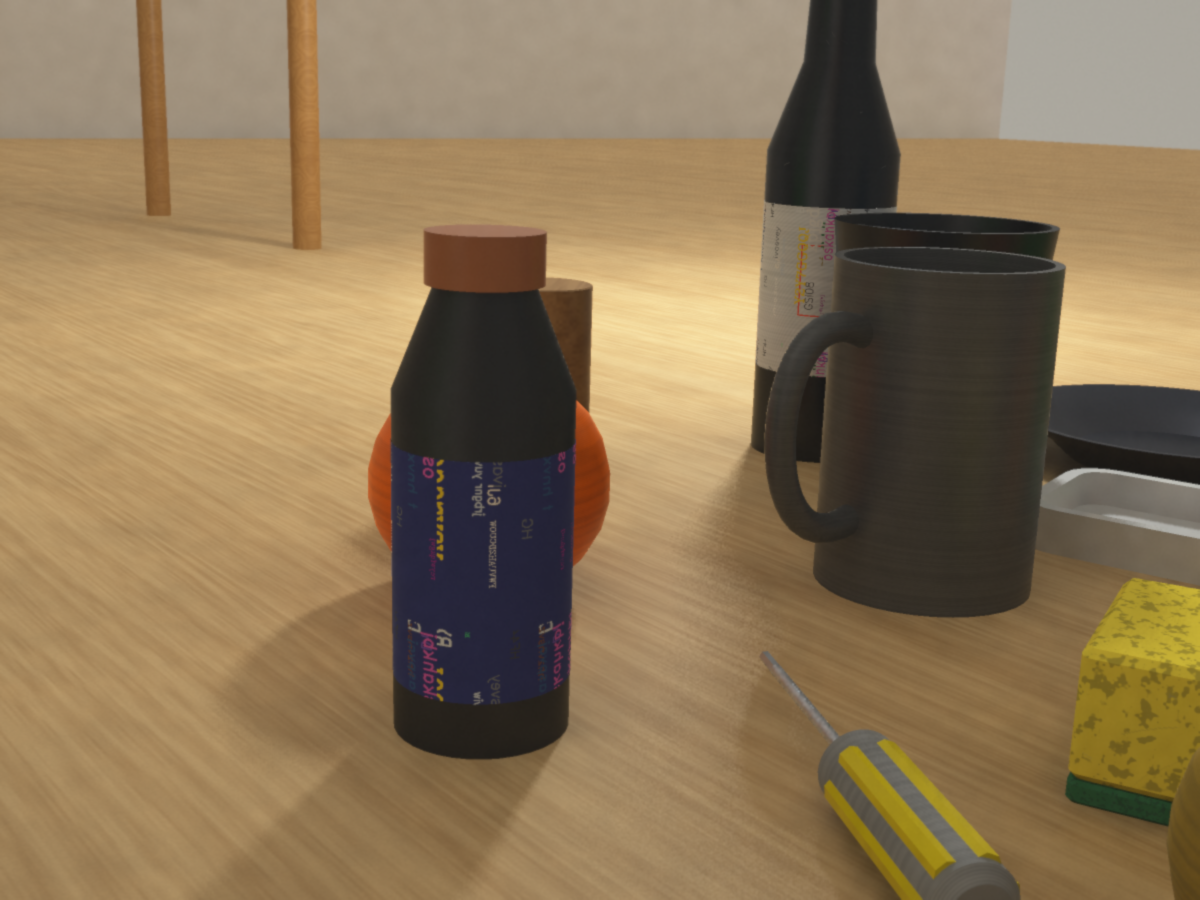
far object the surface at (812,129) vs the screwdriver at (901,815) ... the surface at (812,129)
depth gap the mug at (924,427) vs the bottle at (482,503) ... 4.3 inches
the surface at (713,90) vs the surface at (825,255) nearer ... the surface at (825,255)
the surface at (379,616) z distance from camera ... 17.7 inches
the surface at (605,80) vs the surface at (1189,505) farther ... the surface at (605,80)
